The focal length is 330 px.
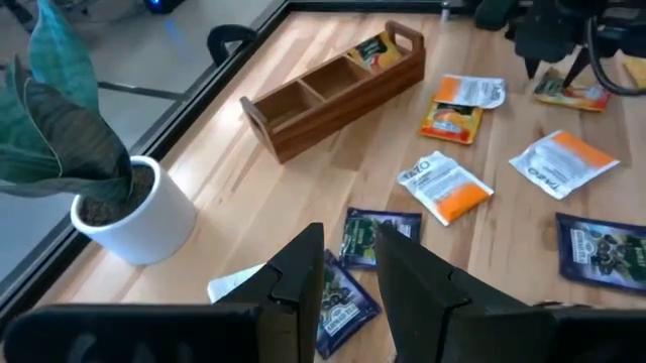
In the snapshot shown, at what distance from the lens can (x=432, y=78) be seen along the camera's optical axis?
0.47 m

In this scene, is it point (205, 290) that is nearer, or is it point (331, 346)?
point (331, 346)

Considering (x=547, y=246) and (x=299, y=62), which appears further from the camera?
(x=299, y=62)

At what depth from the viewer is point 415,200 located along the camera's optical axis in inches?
13.62

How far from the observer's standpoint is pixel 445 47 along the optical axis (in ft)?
1.67

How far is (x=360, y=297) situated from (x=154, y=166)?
0.24m

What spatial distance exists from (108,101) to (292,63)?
7.729 ft

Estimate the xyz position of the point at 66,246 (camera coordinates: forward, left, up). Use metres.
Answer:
(0.368, 0.295, -0.071)

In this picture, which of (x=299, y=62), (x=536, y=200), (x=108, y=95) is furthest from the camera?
(x=108, y=95)

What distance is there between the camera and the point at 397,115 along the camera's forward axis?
16.99 inches

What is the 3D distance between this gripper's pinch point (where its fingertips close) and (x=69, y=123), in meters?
0.21

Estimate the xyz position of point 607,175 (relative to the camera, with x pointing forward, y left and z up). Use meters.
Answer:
(0.324, -0.283, 0.008)

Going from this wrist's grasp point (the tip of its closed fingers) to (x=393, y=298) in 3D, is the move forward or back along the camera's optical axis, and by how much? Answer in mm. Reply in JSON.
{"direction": "back", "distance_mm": 22}

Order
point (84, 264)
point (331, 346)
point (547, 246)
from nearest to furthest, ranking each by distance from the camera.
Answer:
point (331, 346), point (547, 246), point (84, 264)

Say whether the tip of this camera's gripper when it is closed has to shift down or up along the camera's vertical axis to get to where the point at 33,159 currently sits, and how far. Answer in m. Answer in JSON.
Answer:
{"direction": "up", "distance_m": 0.037}

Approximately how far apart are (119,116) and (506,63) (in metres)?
2.40

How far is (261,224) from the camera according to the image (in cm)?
36.1

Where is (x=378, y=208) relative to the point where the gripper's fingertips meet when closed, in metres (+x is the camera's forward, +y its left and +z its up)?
(0.238, -0.046, -0.006)

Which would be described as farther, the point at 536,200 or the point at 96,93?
the point at 536,200

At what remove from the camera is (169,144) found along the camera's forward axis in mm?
466

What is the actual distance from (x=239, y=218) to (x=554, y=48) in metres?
0.37

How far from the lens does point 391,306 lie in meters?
0.09

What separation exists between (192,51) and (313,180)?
8.693ft

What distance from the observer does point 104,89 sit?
2.45 m

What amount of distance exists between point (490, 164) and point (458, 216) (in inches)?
3.11

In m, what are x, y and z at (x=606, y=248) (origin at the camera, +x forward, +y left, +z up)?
(0.277, -0.241, -0.055)

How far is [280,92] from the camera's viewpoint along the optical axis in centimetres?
43.1
